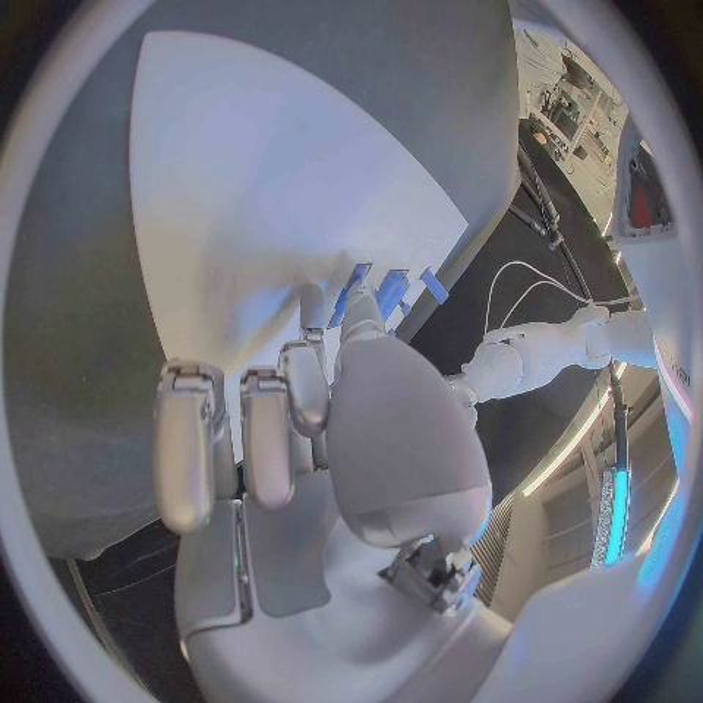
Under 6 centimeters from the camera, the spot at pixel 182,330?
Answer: no
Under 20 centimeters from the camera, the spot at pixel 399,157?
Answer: yes
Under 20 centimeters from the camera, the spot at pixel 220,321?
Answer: yes
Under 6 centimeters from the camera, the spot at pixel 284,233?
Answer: no
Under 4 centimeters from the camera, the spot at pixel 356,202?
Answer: no
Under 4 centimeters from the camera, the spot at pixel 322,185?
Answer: no
